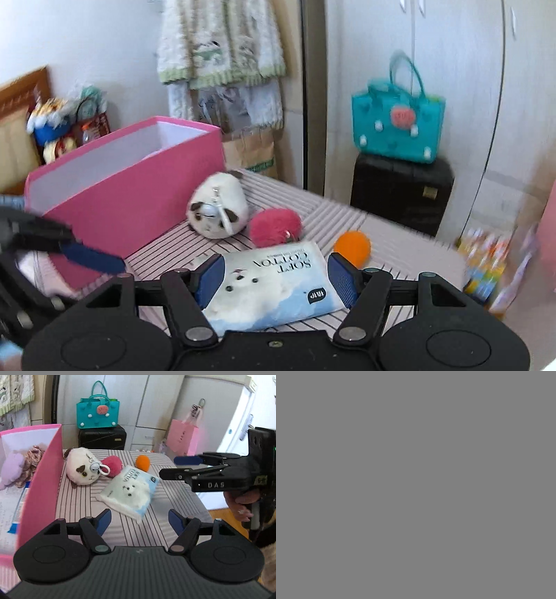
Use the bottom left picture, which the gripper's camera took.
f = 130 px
[request] How wide do my fingers need to spread to hold the soft cotton tissue pack at [130, 492]? Tell me briefly.
[reply] Approximately 91 mm.
[request] camera to the orange ball at [142, 462] distance pls
Tell me briefly.
[reply] Roughly 333 mm from the viewpoint.
[request] Of the soft cotton tissue pack at [130, 492] and the pink box at [41, 485], which one is farther from the camera? Tell me briefly.
[reply] The soft cotton tissue pack is deeper.
[request] Tell me the distance from the camera to the black case at [101, 437]. Tell me briefly.
[reply] Depth: 806 mm.
